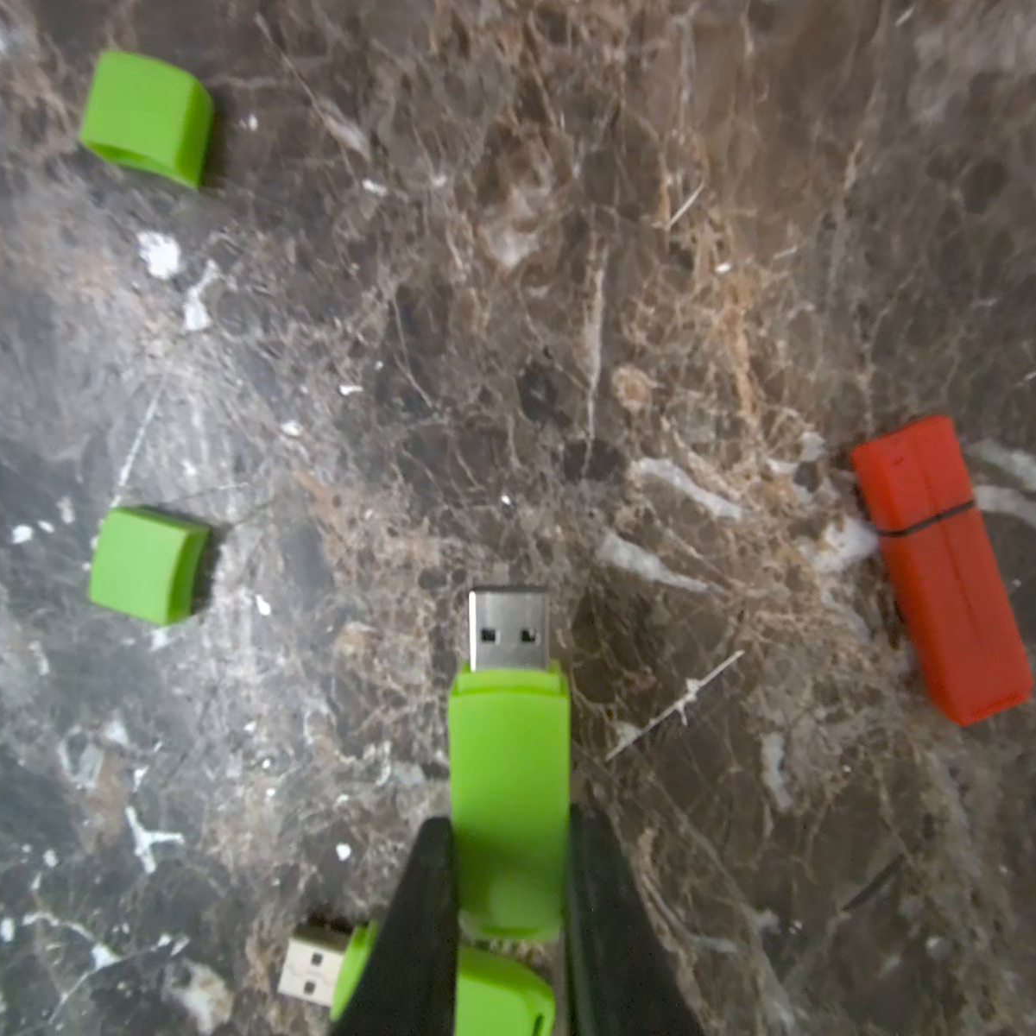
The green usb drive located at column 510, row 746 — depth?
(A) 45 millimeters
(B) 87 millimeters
B
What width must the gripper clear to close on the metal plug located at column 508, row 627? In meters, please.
0.012 meters.
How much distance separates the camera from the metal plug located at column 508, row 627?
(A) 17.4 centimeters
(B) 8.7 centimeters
B
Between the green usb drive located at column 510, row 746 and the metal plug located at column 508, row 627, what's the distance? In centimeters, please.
1.7 centimeters.
